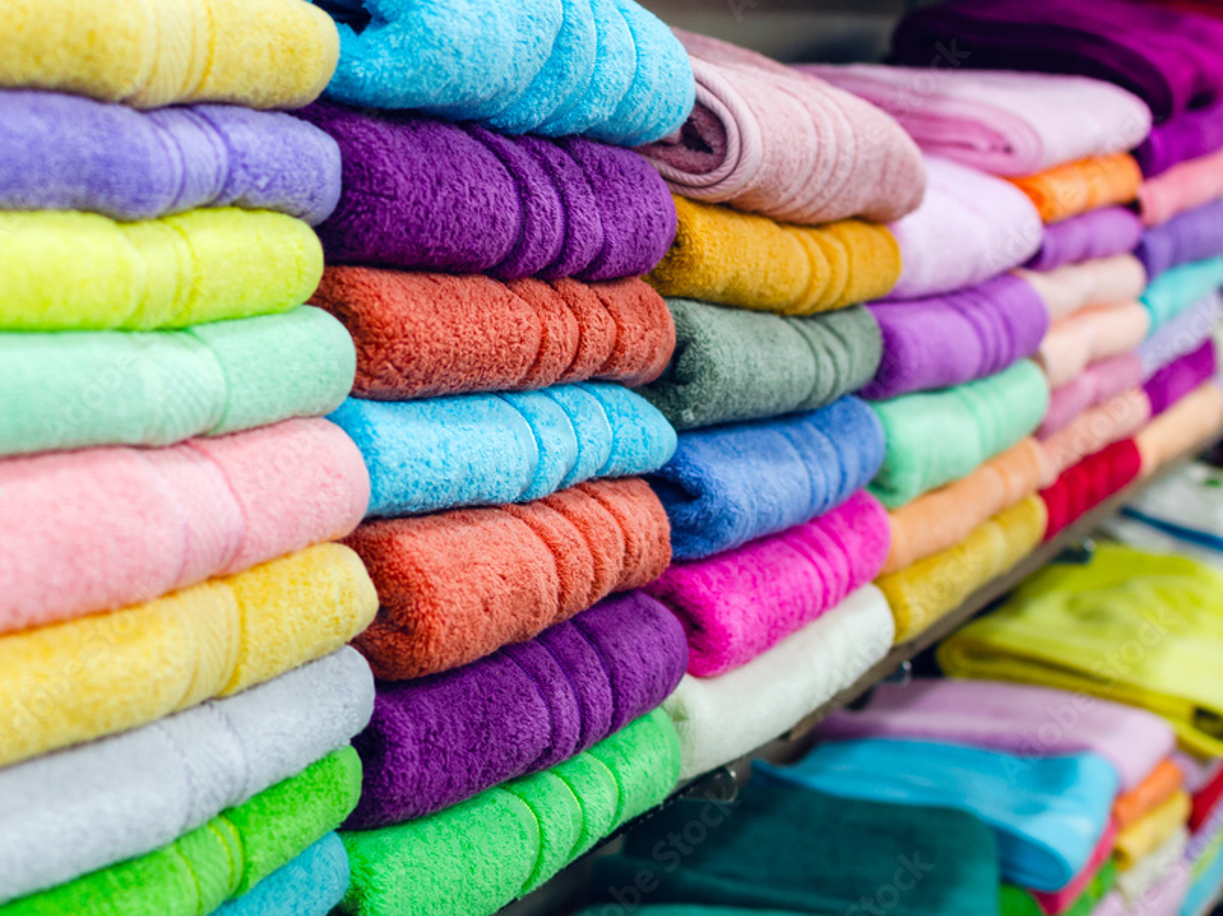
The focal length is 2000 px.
[INFO] the mustard yellow towel seen at (x=776, y=261) distance to camera (feet): 5.2
[INFO] true distance the turquoise towel seen at (x=503, y=446) to the mustard yellow towel seen at (x=776, y=261) (feet): 1.2
[INFO] the pink towel seen at (x=999, y=114) measured length (feet): 1.2
